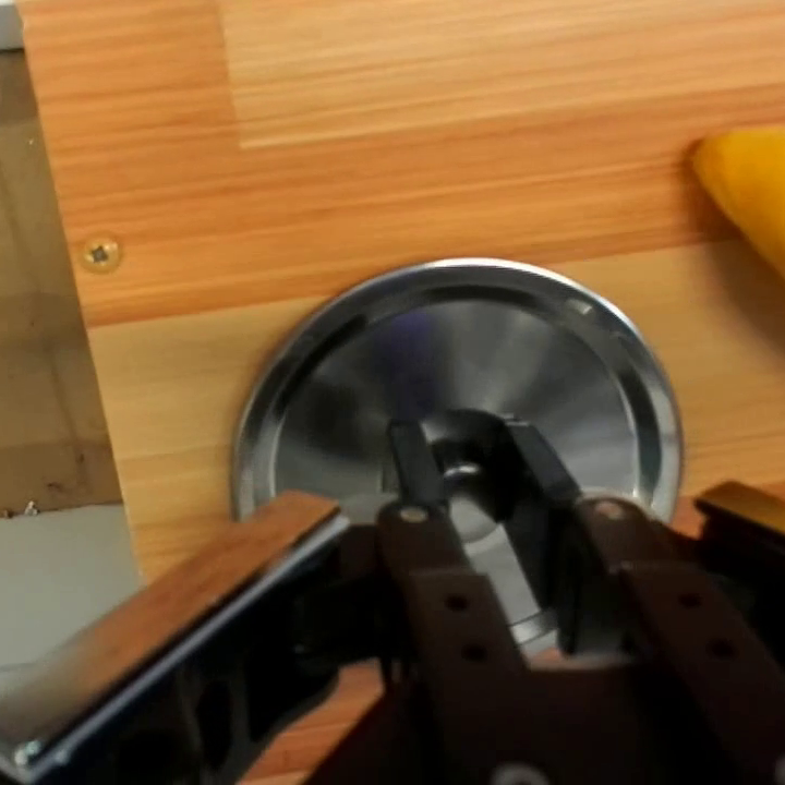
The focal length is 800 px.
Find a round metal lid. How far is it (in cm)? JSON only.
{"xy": [462, 334], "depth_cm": 16.6}
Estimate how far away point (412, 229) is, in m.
0.164
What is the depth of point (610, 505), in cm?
12.6
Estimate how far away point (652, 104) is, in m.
0.160
